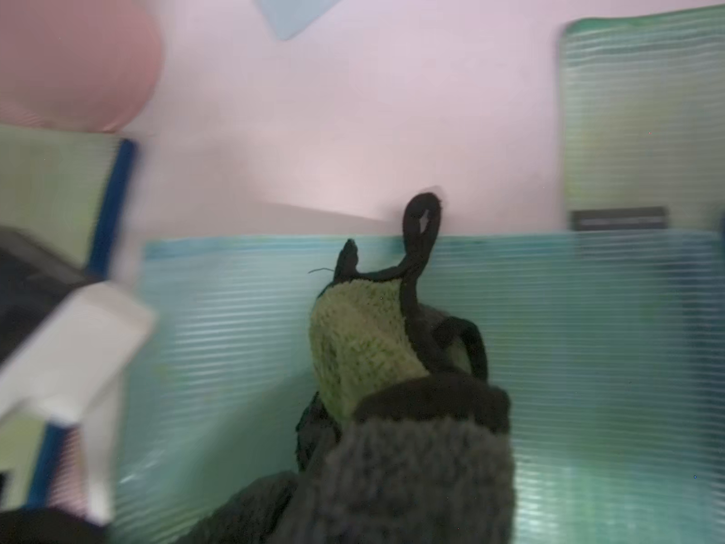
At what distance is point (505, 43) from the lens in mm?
153

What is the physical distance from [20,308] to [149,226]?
0.121 metres

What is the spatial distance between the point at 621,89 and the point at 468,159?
0.239 feet

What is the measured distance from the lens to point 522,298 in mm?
137

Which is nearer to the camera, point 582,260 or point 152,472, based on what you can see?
point 582,260

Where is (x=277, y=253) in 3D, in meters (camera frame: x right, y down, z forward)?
(-0.045, -0.009, 0.160)

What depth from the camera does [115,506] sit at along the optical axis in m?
0.160

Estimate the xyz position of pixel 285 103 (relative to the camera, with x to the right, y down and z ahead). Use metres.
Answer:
(-0.044, -0.089, 0.172)

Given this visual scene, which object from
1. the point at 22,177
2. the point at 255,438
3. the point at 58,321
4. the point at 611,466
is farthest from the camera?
the point at 22,177

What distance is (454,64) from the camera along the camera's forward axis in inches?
6.15

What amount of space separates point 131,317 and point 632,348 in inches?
7.11

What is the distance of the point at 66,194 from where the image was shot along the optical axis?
186mm

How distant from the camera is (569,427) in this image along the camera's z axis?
12.8cm

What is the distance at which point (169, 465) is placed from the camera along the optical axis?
157mm

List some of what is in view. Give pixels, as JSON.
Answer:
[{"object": "cloth", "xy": [361, 344]}]

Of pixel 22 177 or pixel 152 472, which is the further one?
pixel 22 177

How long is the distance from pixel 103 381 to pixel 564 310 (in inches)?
6.45

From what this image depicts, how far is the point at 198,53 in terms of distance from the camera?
187 mm
